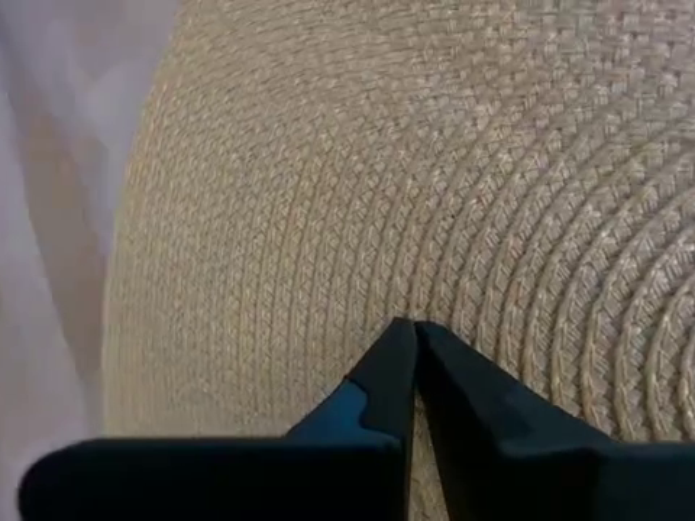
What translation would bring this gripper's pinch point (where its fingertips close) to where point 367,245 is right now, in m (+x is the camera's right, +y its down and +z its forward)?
(-0.013, -0.023, 0.003)

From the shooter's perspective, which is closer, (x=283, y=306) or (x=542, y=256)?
(x=542, y=256)

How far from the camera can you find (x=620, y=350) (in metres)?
0.090

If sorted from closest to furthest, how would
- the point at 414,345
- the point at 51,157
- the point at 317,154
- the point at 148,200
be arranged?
the point at 414,345 → the point at 317,154 → the point at 148,200 → the point at 51,157

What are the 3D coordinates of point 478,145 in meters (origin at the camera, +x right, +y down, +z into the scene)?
(0.029, -0.025, 0.101)

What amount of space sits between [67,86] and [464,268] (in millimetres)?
142

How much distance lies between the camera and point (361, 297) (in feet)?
0.369

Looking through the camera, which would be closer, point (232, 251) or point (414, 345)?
point (414, 345)

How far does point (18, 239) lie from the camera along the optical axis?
0.553 ft

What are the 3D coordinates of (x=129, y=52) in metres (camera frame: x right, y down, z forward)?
(-0.065, -0.063, 0.146)

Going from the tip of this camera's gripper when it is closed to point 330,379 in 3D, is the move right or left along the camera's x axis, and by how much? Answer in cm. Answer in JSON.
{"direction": "left", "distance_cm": 2.2}

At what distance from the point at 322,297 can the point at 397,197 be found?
0.101ft

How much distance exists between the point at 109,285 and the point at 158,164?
0.134ft

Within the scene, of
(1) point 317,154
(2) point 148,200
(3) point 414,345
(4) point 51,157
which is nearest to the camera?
(3) point 414,345

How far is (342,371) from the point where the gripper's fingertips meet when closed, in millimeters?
21

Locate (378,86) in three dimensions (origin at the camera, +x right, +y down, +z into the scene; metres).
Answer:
(0.008, -0.041, 0.111)

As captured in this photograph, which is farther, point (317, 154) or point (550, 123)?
point (317, 154)

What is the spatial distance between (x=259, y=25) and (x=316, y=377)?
0.301 ft

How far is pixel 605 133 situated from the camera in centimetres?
9.3

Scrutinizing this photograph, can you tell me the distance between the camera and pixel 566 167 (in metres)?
0.095

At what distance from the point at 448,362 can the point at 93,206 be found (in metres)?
0.125

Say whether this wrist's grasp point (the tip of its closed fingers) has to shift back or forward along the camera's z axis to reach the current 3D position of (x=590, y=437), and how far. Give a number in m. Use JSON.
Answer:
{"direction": "back", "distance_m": 0.051}

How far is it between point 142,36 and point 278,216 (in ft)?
0.239

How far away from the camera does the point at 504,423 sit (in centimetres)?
6.1

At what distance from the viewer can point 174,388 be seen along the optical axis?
0.450 feet

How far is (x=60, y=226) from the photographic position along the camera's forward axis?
0.521 feet

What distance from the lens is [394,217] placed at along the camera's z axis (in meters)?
0.108
